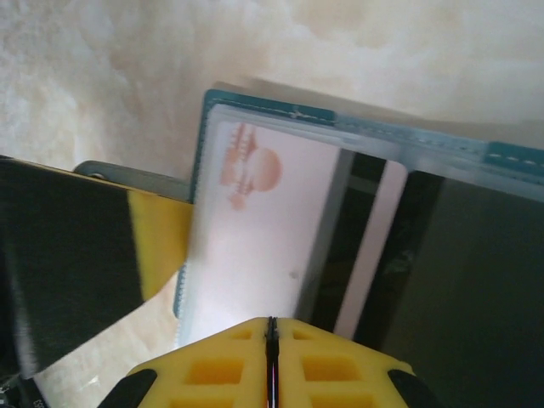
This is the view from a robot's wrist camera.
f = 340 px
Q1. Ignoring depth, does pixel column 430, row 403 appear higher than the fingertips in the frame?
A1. no

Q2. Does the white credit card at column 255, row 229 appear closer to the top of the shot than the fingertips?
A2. yes

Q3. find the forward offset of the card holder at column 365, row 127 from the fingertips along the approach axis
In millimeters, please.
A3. 25 millimeters

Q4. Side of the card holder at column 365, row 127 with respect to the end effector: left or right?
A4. right

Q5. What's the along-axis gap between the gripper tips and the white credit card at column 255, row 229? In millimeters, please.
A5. 21 millimeters

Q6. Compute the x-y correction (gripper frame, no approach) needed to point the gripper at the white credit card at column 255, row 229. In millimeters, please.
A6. left by 6 millimeters, up by 21 millimeters

